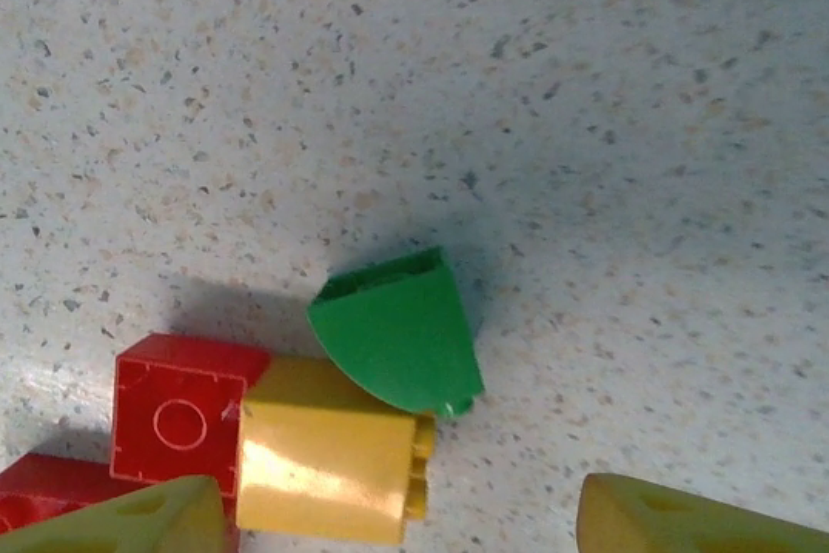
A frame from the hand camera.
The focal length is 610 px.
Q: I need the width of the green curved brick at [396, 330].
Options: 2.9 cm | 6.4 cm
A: 2.9 cm
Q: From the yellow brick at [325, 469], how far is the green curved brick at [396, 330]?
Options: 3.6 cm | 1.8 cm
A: 3.6 cm
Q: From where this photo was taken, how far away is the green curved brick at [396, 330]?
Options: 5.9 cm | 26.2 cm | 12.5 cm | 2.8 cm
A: 12.5 cm
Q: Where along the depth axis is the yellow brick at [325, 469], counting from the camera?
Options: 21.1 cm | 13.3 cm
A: 13.3 cm
